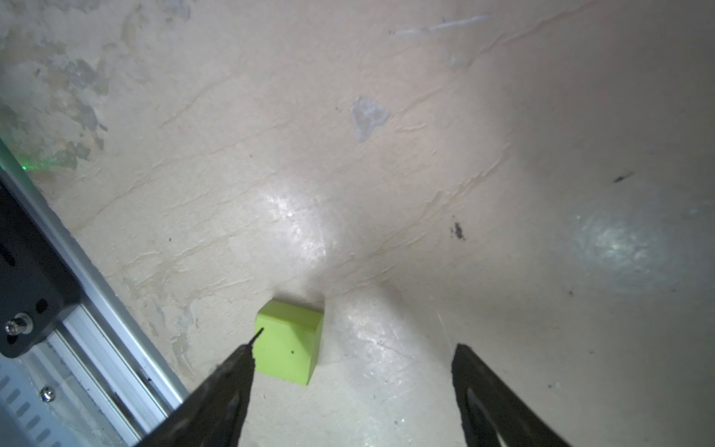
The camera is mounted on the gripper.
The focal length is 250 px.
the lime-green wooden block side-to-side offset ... 3.1 centimetres to the left.
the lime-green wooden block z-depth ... 12.1 centimetres.
